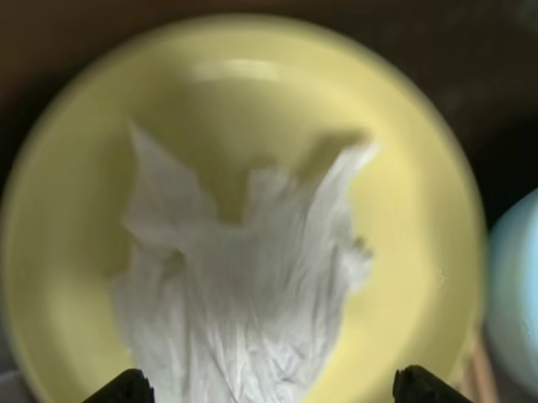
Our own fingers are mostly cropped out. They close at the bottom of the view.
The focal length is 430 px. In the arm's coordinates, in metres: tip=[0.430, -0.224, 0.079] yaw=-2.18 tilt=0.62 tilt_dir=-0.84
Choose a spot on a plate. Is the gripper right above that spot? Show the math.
Plate: at (253, 91)
Spot straight below the gripper: (234, 351)
Gap right in the image ≈ 0.005 m
Gap up in the image ≈ 0.107 m
Image right, in the arm's axes = (cos(yaw), sin(yaw)) = (cos(-2.18), sin(-2.18)) = (-0.572, -0.820)
Image up, in the arm's axes = (-sin(yaw), cos(yaw)) = (0.820, -0.572)
Move = gap right · image right + gap up · image up = 0.005 · (-0.572, -0.820) + 0.107 · (0.820, -0.572) = (0.085, -0.065) m
Goal = tip + move = (0.430, -0.224) + (0.085, -0.065) = (0.515, -0.289) m
Distance to move = √(0.085² + (-0.065)²) = 0.107 m
Lined up (within 0.02 m)? 0.107 ≥ 0.02, so no
